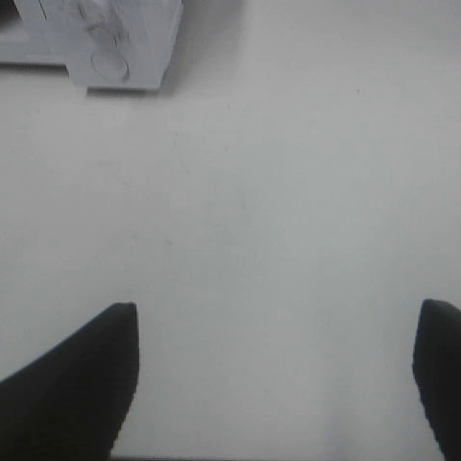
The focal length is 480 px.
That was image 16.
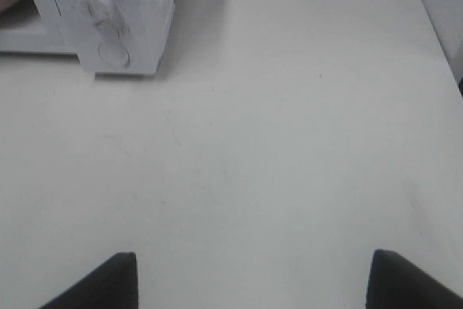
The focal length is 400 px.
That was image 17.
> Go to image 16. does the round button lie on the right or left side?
left
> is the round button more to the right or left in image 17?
left
